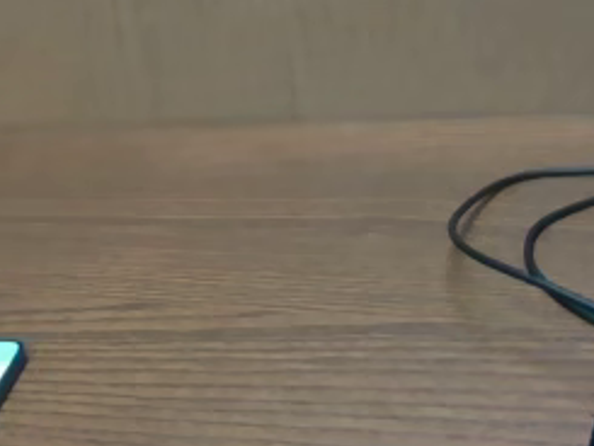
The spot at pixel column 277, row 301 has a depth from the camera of 0.442 meters.
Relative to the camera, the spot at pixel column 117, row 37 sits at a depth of 0.656 meters.
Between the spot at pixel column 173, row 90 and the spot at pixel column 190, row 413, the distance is 0.365 meters.
